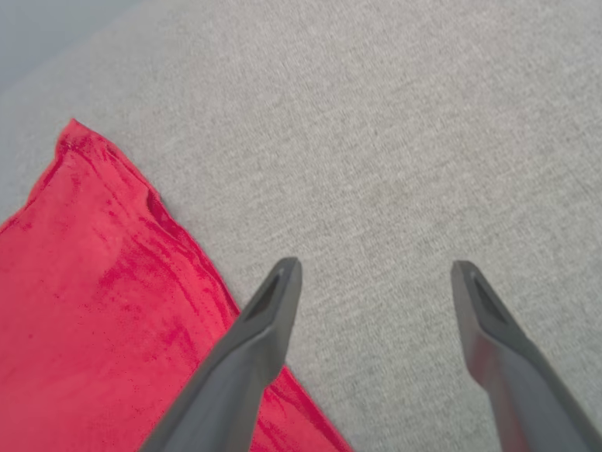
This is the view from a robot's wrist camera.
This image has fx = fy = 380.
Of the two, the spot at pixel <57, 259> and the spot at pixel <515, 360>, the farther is the spot at pixel <57, 259>.
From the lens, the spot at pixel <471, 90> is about seven inches away.
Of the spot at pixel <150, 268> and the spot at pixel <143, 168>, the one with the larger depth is the spot at pixel <143, 168>.
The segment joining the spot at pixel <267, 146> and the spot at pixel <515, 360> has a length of six inches.
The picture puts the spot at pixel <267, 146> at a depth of eight inches.
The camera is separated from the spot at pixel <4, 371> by nine inches.
